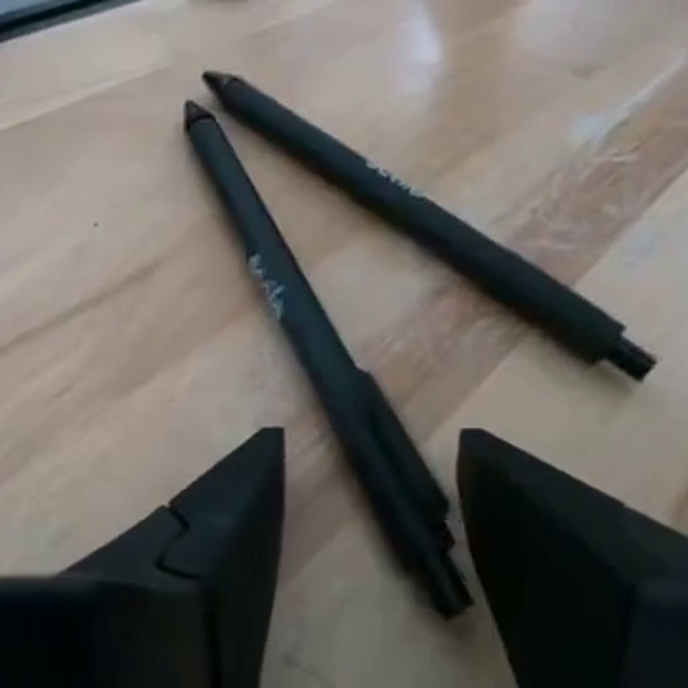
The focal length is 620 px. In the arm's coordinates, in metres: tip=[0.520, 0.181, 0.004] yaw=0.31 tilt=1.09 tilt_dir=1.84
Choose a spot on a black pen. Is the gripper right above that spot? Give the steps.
Black pen: at (509, 278)
Spot straight below the gripper: (367, 457)
Offset right in the picture ≈ 0.035 m
Offset up in the picture ≈ 0.048 m
Picture right, in the arm's axes = (cos(yaw), sin(yaw)) = (cos(0.31), sin(0.31)) = (0.952, 0.305)
Picture up, in the arm's axes = (-sin(yaw), cos(yaw)) = (-0.305, 0.952)
Move = offset right × picture right + offset up × picture up = 0.035 × (0.952, 0.305) + 0.048 × (-0.305, 0.952) = (0.019, 0.056) m
Target = tip + move = (0.520, 0.181) + (0.019, 0.056) = (0.539, 0.237) m
Distance to move = √(0.019² + 0.056²) = 0.059 m
Lined up (within 0.02 m)? 0.059 ≥ 0.02, so no
